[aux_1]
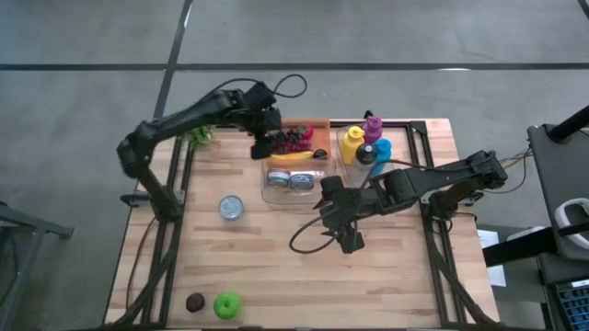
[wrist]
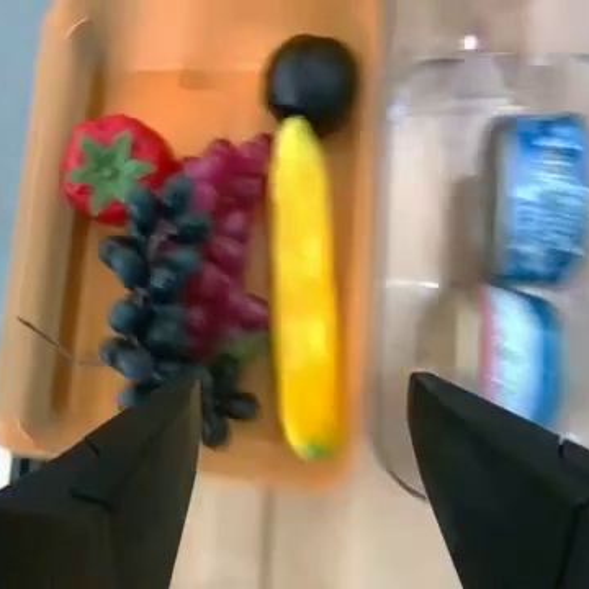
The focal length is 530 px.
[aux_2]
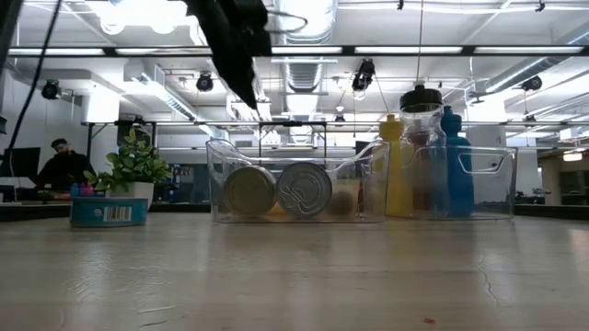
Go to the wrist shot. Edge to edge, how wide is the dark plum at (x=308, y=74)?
52 mm
